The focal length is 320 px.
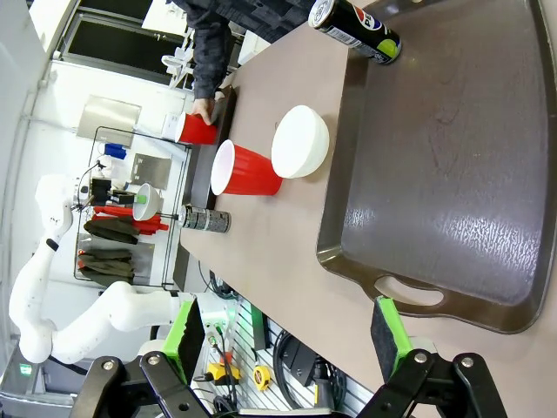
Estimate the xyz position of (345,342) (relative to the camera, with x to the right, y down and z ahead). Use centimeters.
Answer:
(8.0, 16.0, 37.3)

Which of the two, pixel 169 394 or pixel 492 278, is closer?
pixel 169 394

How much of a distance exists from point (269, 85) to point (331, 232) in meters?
0.423

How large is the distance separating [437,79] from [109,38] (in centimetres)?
380.5

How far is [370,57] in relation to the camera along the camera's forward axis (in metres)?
0.366

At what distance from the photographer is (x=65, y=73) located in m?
2.723

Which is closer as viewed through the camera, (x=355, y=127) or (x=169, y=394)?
(x=169, y=394)

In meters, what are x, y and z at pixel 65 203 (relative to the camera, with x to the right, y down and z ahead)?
(-0.643, -0.037, 0.784)

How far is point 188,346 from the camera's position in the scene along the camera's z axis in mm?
113

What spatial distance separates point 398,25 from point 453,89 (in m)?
0.147

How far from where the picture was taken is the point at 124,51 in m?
2.964

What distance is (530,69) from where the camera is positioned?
0.206 meters

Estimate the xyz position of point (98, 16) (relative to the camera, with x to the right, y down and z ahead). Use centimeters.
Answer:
(-208.7, -226.7, 263.8)

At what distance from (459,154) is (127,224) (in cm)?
375.2

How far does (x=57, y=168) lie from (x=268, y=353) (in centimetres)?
349.0

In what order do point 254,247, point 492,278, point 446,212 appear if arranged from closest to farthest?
1. point 492,278
2. point 446,212
3. point 254,247

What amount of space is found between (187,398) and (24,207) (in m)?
4.090

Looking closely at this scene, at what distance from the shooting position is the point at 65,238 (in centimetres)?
318.4

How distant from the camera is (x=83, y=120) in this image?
2.990m

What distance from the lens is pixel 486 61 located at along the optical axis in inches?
9.73

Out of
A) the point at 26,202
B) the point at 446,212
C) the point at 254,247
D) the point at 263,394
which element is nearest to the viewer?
the point at 446,212

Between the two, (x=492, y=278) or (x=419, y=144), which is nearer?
(x=492, y=278)

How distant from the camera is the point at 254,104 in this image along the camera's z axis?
72.3 cm
